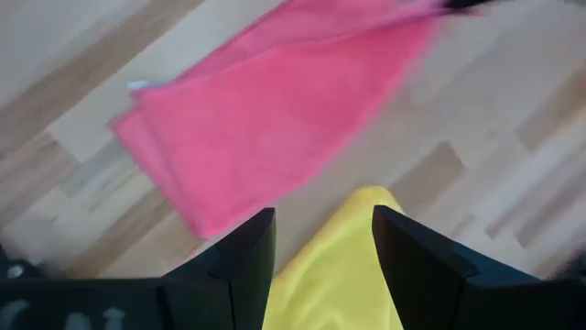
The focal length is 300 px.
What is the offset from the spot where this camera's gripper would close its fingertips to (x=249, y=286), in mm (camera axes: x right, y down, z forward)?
(-21, 9, -40)

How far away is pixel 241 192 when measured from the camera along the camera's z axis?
0.941ft

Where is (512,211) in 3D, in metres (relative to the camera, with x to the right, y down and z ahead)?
(0.258, 0.051, 0.350)

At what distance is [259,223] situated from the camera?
0.295 ft

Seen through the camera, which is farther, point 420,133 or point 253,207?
point 420,133

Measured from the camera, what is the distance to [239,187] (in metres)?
0.285

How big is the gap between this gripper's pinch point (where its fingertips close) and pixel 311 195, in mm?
201

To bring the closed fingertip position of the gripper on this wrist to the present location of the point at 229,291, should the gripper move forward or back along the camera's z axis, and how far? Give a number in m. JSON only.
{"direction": "back", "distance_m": 0.053}

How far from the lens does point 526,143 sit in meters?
0.345

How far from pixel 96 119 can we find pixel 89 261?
135 mm

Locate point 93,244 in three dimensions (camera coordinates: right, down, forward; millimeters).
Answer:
(-192, 72, 280)

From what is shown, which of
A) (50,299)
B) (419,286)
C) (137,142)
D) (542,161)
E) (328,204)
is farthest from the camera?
(542,161)

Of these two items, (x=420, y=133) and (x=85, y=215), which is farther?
(x=420, y=133)

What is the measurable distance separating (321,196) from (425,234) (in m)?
0.232

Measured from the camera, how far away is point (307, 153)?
303mm

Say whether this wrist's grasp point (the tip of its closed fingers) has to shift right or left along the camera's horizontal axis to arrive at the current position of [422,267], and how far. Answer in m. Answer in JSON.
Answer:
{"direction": "right", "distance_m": 0.021}

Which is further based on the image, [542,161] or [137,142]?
[542,161]

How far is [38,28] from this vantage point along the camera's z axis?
0.846ft

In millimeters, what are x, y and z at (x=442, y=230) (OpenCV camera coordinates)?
(168, 71, 337)

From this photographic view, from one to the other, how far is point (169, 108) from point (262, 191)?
0.117 meters

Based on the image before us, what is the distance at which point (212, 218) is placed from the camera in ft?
0.928

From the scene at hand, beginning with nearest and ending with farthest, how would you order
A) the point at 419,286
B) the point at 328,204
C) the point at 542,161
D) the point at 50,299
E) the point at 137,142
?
the point at 50,299 → the point at 419,286 → the point at 137,142 → the point at 328,204 → the point at 542,161

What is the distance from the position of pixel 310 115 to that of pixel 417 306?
0.240m

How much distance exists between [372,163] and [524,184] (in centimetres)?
19.5

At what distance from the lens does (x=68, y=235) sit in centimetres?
27.6

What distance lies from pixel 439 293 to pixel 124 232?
295mm

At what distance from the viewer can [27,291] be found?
0.115ft
